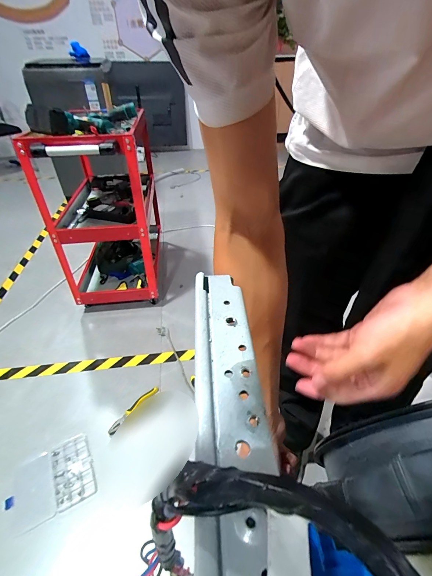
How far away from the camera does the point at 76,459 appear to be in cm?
80.6

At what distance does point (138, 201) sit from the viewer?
0.980m

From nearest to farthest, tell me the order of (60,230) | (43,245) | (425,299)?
(425,299)
(60,230)
(43,245)

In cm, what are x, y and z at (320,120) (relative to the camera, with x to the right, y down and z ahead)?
(12.2, -19.6, 33.5)

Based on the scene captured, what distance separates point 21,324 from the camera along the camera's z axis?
1215 millimetres

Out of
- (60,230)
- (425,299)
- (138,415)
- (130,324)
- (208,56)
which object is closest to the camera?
(208,56)

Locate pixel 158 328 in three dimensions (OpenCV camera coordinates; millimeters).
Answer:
(-238, 165, 1174)

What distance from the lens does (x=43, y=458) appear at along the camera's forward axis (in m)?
0.820

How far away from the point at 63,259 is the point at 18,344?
0.386 metres

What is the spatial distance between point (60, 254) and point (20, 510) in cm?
77.0

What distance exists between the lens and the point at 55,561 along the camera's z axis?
2.083 feet

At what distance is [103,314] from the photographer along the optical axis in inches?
49.71

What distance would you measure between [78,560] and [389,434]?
2.558ft

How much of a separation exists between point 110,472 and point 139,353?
40.8 centimetres

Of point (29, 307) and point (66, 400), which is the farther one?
point (29, 307)

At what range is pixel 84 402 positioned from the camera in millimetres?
958

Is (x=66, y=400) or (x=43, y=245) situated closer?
(x=66, y=400)

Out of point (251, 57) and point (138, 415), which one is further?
point (138, 415)

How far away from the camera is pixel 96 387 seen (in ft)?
3.276

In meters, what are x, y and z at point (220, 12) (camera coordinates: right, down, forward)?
(0.003, -0.173, 0.180)

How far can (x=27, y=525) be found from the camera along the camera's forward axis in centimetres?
68.5

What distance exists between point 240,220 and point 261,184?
0.037 m
